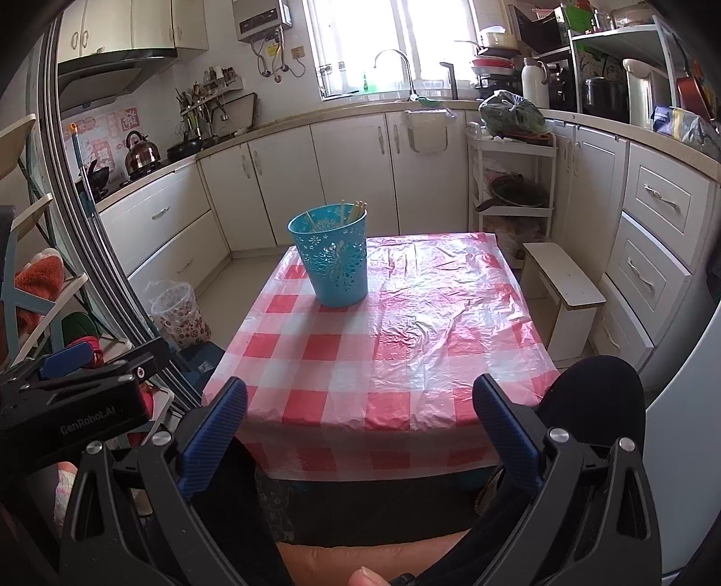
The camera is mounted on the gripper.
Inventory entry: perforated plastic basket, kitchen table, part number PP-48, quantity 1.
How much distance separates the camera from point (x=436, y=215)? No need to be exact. approximately 1352 mm
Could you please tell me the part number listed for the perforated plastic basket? Part number PP-48.
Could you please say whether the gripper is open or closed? The gripper is open, with its two padded jaws spread wide apart.
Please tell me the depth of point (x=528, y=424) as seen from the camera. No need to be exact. approximately 74 mm
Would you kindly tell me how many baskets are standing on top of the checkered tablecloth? There is one basket standing on the tablecloth.
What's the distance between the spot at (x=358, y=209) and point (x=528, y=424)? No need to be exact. approximately 435 mm
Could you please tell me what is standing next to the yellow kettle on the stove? The kettle on the stove isn't yellow; it is a dark, shiny metallic one, with a dark pan beside it.
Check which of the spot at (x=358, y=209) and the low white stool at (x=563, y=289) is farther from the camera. the low white stool
